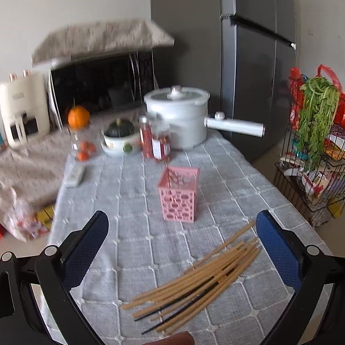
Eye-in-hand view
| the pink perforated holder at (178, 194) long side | 0.121 m |
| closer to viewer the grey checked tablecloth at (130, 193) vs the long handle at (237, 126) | the grey checked tablecloth |
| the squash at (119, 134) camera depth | 0.600 m |
